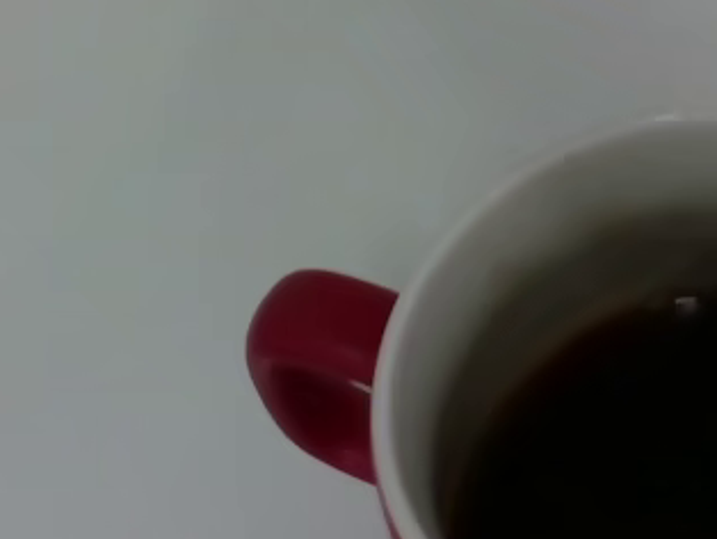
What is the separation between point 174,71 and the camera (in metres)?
0.340

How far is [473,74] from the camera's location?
311 mm

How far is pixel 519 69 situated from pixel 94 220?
0.341ft

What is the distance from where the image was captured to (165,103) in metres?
0.335

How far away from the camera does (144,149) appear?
329 mm

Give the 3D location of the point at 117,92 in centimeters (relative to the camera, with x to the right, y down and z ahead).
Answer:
(-6.0, -4.4, 34.2)

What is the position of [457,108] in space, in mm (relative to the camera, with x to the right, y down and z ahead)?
(22, -36, 307)

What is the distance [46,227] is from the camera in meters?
0.325

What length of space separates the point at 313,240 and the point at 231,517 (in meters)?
0.064

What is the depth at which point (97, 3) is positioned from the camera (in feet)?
1.187

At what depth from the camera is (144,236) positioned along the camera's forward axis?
12.38 inches

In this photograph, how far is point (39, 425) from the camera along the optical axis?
29.5 cm

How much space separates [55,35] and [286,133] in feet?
0.264

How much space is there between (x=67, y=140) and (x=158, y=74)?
0.028 metres

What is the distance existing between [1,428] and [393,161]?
0.102m

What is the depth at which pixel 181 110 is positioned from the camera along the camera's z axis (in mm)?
332

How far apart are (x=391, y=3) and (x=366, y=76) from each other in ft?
0.074

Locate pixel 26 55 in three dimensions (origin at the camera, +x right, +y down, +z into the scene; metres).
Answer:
(-0.086, -0.056, 0.359)
